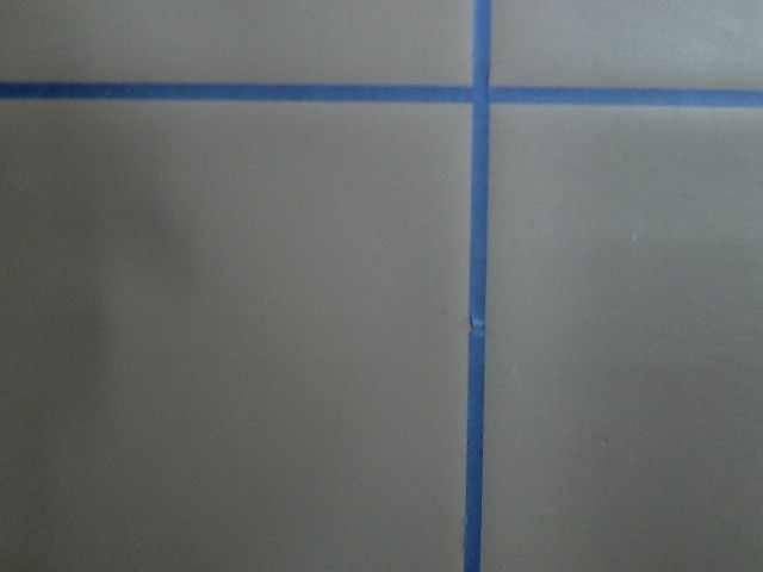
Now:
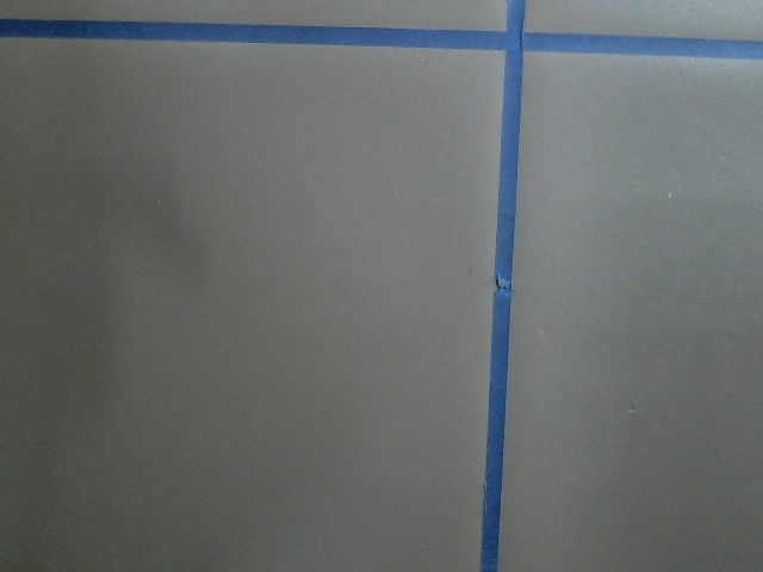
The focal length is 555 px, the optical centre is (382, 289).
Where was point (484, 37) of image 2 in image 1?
[453, 91]
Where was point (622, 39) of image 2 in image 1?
[584, 91]
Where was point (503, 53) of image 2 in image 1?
[471, 106]
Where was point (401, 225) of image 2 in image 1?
[378, 271]
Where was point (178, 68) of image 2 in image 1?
[161, 126]
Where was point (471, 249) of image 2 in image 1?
[445, 292]
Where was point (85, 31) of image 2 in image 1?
[72, 93]
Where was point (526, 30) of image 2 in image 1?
[492, 84]
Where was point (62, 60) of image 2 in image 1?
[51, 120]
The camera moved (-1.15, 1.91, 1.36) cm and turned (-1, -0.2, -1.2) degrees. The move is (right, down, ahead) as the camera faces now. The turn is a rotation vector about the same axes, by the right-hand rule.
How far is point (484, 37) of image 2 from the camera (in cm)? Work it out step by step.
In image 1: (453, 91)
Lens distortion: small
With the camera's turn undone = (453, 91) rotated by (1, 0.2, 1.2) degrees = (460, 81)
Shift in y = 81 - 37 = 44 px
Pixels from centre = 81 - 289 = -208 px
Depth = (focal length · move down - pixels from centre · move ahead) / shift = (555 · 1.91 - (-208) · 1.36) / 44 = (1060.05 - (-282.88)) / 44 = 1342.93 / 44 = 30.5 cm
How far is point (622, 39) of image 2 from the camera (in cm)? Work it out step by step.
In image 1: (584, 91)
Lens distortion: small
With the camera's turn undone = (584, 91) rotated by (1, 0.2, 1.2) degrees = (592, 84)
Shift in y = 84 - 39 = 45 px
Pixels from centre = 84 - 289 = -205 px
Depth = (focal length · move down - pixels from centre · move ahead) / shift = (555 · 1.91 - (-205) · 1.36) / 45 = (1060.05 - (-278.8)) / 45 = 1338.85 / 45 = 29.8 cm
